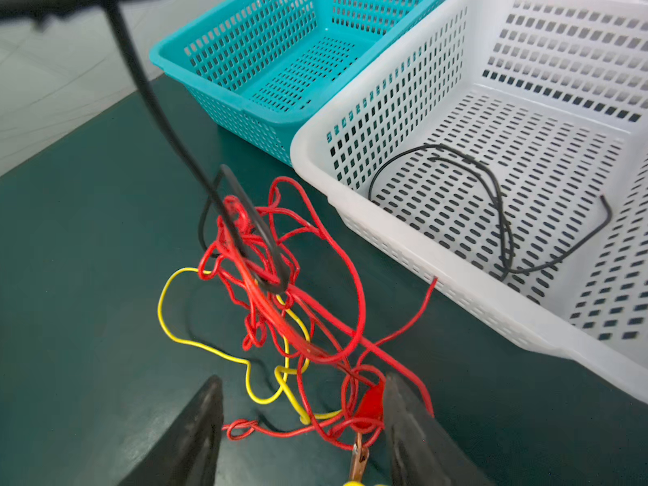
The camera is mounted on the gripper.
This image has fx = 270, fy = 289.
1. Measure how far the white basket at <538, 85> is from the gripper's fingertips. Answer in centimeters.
43.0 cm
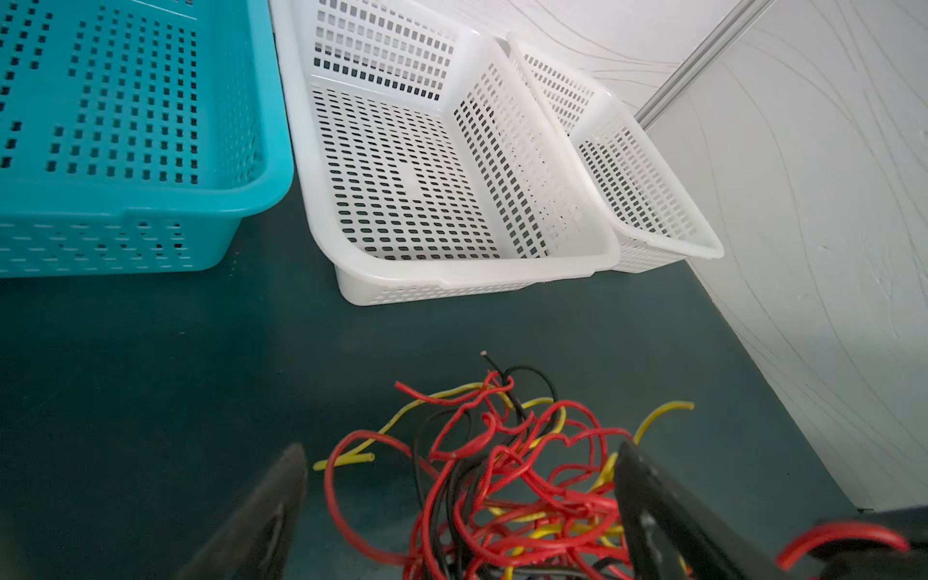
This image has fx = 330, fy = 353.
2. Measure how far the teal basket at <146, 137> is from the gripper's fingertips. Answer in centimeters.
31.9 cm
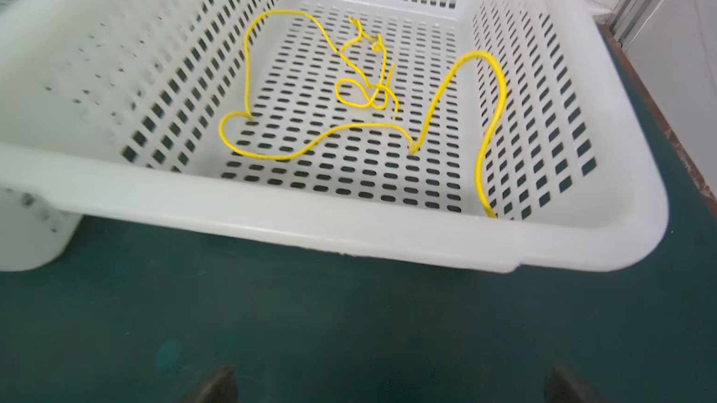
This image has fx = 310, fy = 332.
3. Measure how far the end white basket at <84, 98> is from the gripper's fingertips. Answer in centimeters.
17.1 cm
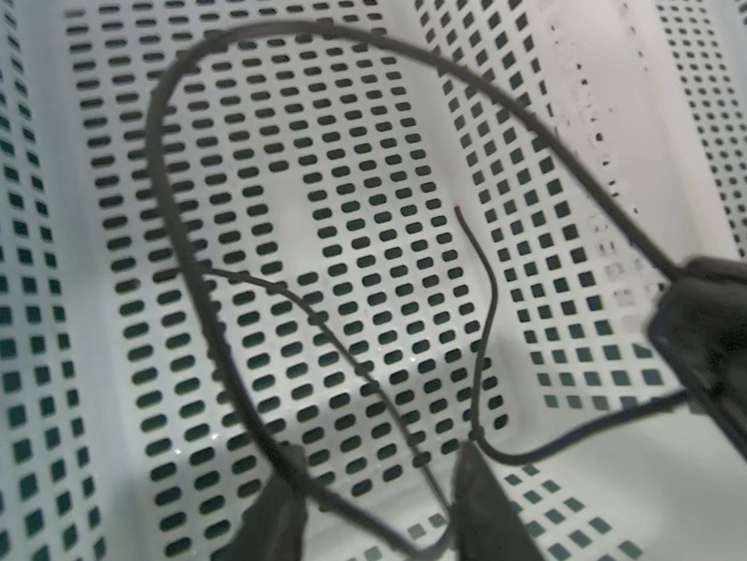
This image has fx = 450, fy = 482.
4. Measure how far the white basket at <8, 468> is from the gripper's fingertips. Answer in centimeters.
12.1 cm
